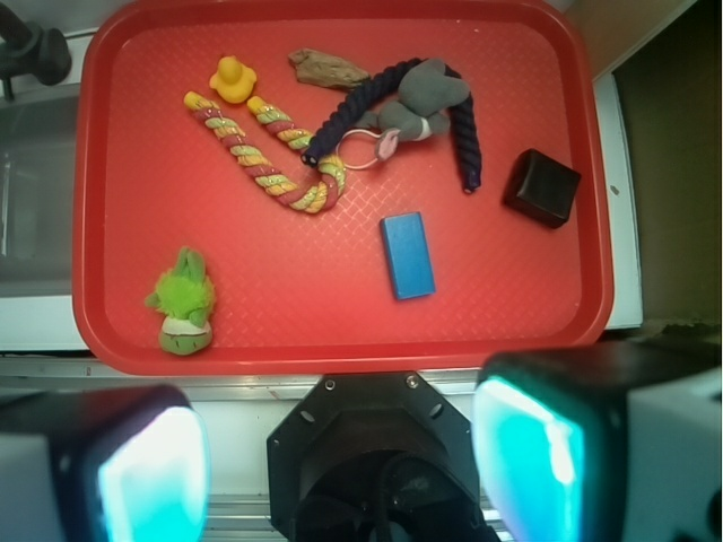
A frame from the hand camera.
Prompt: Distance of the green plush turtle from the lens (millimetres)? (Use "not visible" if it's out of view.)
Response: 265

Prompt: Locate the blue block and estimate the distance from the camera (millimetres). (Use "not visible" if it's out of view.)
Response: column 408, row 255, 280mm

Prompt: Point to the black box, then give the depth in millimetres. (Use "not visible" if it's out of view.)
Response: column 540, row 189, 278mm

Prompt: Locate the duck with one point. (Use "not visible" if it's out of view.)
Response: column 232, row 79

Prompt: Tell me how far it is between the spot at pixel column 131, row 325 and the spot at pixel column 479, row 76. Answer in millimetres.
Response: 344

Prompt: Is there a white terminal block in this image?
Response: nope

